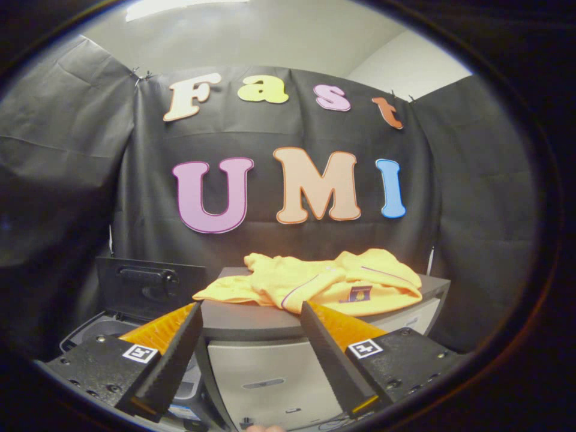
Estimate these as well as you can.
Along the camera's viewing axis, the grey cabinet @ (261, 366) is fourteen centimetres out.
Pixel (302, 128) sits sixty-nine centimetres from the camera.
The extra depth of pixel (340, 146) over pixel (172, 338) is sixty-three centimetres.
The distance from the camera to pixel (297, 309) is seventeen centimetres.
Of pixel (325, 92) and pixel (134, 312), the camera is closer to pixel (134, 312).
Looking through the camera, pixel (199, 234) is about sixty-four centimetres away.
